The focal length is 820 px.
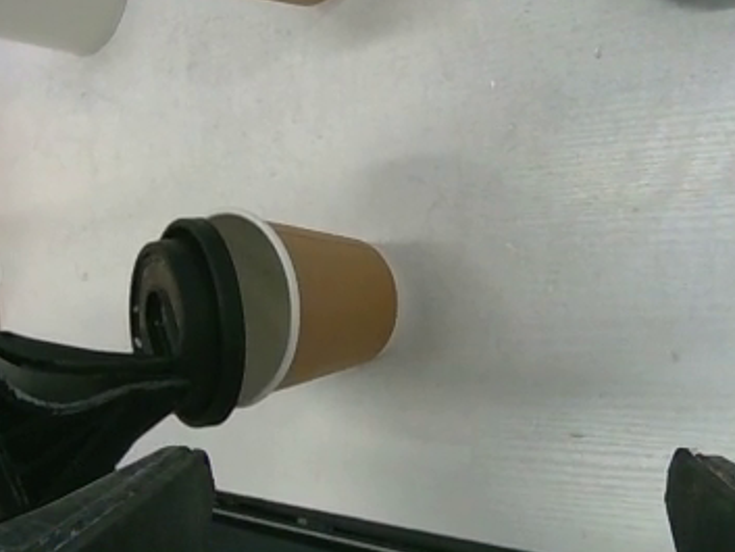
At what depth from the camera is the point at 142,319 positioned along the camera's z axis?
0.366 m

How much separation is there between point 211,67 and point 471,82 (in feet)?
0.629

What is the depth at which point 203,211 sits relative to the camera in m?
0.517

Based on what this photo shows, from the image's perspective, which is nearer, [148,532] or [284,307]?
[148,532]

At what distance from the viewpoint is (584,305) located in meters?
0.346

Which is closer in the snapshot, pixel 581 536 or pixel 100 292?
pixel 581 536

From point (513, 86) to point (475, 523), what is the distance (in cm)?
20.6

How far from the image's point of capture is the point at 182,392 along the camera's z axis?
0.322 metres

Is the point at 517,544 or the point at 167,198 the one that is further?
the point at 167,198

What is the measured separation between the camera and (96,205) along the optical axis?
59.5 cm

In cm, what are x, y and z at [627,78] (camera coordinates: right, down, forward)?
(10.7, -8.1, 33.0)

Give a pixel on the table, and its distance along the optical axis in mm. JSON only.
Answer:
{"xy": [654, 232], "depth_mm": 324}

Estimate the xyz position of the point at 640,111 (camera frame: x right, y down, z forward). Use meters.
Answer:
(0.111, -0.067, 0.327)

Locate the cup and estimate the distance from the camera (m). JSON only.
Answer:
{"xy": [325, 305], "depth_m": 0.355}

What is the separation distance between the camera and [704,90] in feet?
1.014

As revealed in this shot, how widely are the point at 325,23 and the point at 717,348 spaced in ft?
0.860

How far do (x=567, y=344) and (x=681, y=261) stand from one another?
63 mm

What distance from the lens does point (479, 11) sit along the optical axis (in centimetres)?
37.8

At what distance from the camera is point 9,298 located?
686mm
